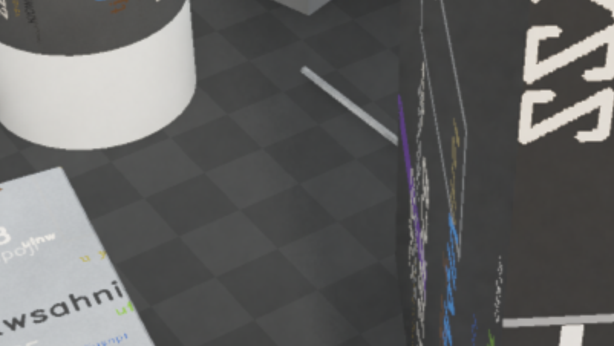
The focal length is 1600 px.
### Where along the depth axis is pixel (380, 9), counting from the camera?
about 0.628 metres

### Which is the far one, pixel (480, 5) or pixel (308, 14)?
pixel (308, 14)

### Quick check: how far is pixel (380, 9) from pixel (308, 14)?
about 0.028 metres

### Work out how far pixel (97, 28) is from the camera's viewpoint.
about 0.534 metres

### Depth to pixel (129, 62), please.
about 0.548 metres

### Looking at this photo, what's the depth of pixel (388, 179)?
about 0.549 metres

